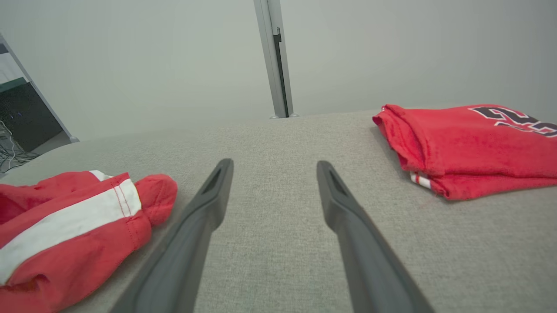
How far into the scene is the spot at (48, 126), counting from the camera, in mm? Roughly 1748 millimeters.
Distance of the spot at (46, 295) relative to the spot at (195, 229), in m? Best guess: 0.208 meters.
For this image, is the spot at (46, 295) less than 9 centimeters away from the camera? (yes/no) no
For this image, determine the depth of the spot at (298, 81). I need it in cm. The depth is 67.5 centimeters.
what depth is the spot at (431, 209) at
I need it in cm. About 19.7 centimeters.
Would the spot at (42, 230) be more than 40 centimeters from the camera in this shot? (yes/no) no
